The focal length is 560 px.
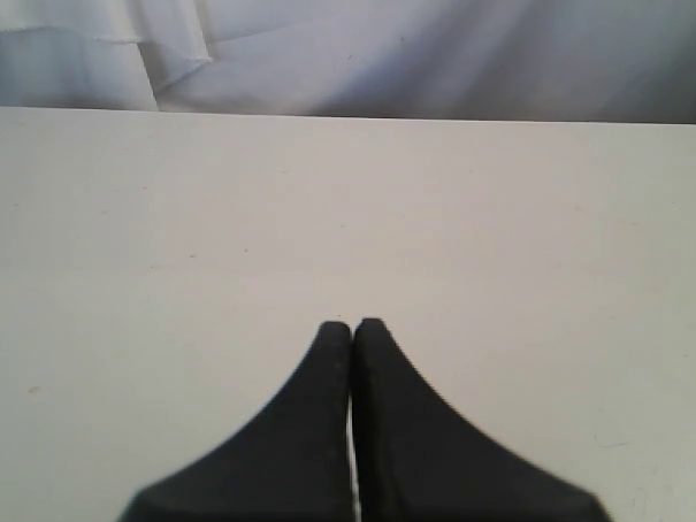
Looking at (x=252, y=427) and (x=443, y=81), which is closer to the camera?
(x=252, y=427)

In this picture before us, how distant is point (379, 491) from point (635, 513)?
0.27 metres

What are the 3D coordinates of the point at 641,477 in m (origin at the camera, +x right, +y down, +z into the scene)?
(0.149, 0.110, 0.297)

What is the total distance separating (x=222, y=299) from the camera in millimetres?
409

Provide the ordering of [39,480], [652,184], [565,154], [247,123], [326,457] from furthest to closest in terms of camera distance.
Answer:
[247,123]
[565,154]
[652,184]
[39,480]
[326,457]

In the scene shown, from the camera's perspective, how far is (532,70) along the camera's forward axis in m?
0.80

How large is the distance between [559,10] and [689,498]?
2.140 feet

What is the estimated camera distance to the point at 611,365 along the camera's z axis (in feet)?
1.17

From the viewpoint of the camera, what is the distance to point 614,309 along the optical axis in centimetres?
39.7

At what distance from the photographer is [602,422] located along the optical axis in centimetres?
32.4

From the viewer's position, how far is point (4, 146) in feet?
2.02

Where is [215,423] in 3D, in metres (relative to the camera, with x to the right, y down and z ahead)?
(-0.074, 0.091, 0.325)

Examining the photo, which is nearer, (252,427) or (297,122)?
(252,427)

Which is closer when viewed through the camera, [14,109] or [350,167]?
[350,167]

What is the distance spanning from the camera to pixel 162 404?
336mm

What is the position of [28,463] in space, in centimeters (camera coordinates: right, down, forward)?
(-16.8, 10.6, 30.6)

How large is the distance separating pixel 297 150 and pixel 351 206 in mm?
132

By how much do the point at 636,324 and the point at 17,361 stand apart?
40.2cm

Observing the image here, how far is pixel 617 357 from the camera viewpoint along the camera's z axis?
0.36m

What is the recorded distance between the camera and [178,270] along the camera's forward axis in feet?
1.43

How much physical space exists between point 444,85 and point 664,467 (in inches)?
24.97

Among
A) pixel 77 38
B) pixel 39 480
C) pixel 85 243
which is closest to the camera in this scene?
pixel 39 480

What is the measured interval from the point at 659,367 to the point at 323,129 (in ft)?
1.40
